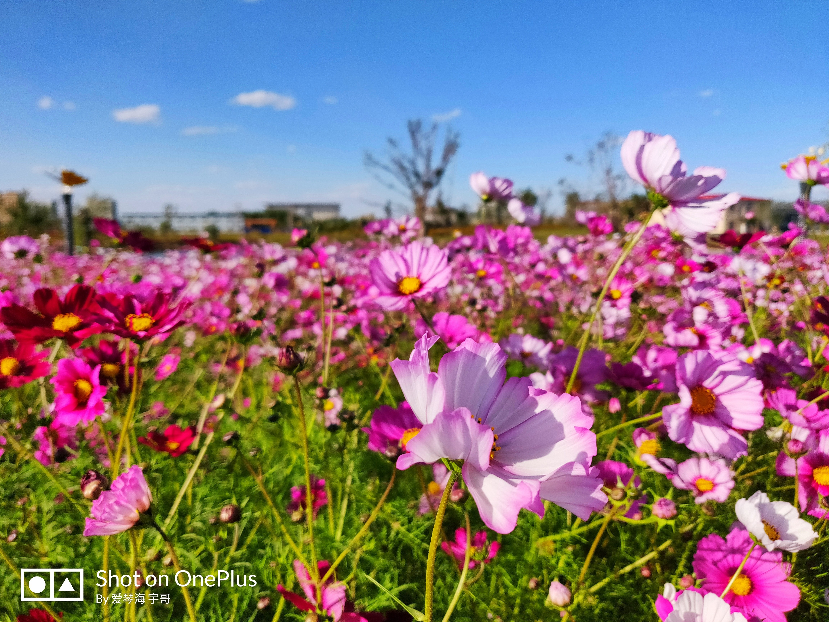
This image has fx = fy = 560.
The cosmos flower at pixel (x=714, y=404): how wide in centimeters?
I'd say 7.5 centimeters.
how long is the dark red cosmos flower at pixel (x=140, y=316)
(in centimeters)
About 5.8 centimeters, I think.
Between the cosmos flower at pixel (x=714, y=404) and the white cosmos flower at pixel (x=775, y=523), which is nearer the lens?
The white cosmos flower.
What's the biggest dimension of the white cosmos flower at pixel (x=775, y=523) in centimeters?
That's around 5.5 centimeters.
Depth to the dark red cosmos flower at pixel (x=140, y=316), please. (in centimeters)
Around 39.6 centimeters.
